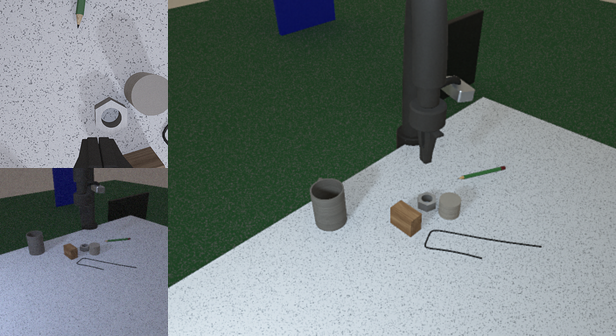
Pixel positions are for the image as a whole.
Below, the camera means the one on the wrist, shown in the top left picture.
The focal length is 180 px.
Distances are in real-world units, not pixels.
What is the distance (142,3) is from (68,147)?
0.208m

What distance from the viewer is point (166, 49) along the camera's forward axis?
0.233 metres

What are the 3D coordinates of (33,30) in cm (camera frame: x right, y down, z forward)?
(-6.3, -6.7, 23.1)

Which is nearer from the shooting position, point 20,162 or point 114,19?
point 114,19

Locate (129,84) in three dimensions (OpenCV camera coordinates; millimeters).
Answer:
(54, 1, 219)

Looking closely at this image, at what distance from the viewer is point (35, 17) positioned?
22.8 cm

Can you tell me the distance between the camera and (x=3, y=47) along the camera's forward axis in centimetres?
23.3

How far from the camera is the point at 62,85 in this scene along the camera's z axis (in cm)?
24.0

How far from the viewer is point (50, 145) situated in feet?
0.824

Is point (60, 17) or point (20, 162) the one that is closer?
point (60, 17)

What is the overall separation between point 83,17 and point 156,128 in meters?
0.174

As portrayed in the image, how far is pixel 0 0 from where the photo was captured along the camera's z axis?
226mm

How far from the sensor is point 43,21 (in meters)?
0.229

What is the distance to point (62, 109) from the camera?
24.4 cm

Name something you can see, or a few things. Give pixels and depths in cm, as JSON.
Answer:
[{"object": "nut", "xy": [113, 124], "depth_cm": 23.5}, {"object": "cylinder", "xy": [148, 93], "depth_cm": 20.2}]

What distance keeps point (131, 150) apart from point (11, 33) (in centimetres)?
22.1

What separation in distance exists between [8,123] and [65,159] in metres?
0.091
